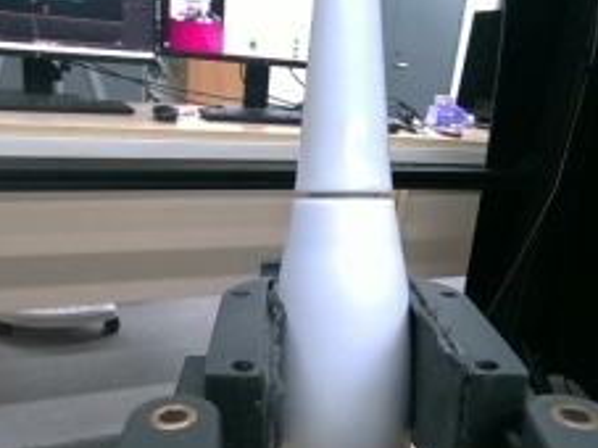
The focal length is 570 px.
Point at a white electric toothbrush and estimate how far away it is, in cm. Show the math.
Position in the image: (341, 322)
Endpoints: (279, 293), (406, 297)
Apparent span = √((406 − 279)² + (297 − 293)²) = 127 px
Physical span ≈ 2.1 cm
Depth = focal length × physical span / apparent span = 570 × 2.1 / 127 = 9.4 cm
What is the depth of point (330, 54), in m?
0.098
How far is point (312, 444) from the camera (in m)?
0.094
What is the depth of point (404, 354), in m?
0.096
